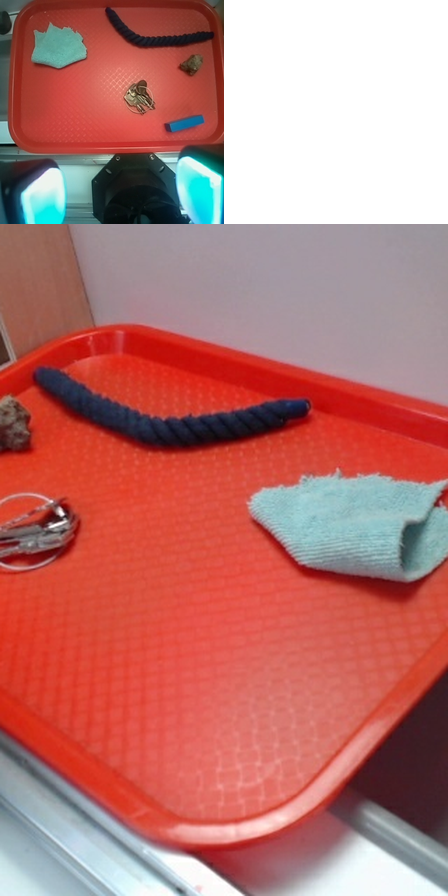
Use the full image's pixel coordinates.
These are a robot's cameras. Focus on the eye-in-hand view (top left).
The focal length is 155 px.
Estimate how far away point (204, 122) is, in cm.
29.1
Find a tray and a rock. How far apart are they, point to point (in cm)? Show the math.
Tray: pixel (74, 126), depth ≈ 28.6 cm
Rock: pixel (192, 64), depth ≈ 27.1 cm
Gap across the image ≈ 24.2 cm
Depth gap = 28.6 − 27.1 = 1.5 cm
Total distance = √(gap across the image² + depth gap²) = √(24.2² + 1.5²) = 24.2 cm
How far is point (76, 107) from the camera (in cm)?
28.7
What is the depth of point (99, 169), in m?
0.285
